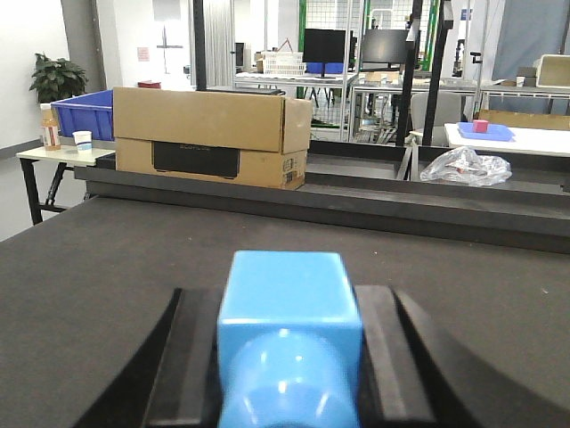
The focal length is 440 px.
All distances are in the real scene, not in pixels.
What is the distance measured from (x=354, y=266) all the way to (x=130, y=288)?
0.410 meters

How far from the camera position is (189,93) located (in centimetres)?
104.1

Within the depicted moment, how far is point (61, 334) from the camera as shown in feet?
2.149

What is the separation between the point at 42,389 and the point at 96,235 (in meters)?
0.456

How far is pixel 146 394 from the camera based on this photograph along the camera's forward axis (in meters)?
0.079

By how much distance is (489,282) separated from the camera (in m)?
0.799

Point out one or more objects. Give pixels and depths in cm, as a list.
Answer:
- light-blue block (288, 300): 9.8 cm
- crumpled plastic bag (465, 165): 157.7 cm
- belt (108, 267): 84.1 cm
- blue bin (84, 111): 179.1 cm

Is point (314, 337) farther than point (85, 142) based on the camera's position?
No

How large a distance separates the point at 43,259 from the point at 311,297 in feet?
2.990

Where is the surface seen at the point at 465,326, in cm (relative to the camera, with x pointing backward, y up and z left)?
(-68.2, -19.5, -27.9)

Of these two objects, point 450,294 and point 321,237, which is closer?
point 450,294

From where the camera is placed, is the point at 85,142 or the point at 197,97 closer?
the point at 197,97

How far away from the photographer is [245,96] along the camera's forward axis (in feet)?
3.300

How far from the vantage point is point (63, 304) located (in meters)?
0.728

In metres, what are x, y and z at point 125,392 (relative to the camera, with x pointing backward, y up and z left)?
(-0.080, -0.035, 0.028)

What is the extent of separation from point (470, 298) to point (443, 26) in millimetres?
1233

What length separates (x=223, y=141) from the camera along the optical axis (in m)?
1.067

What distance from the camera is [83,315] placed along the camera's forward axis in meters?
0.700
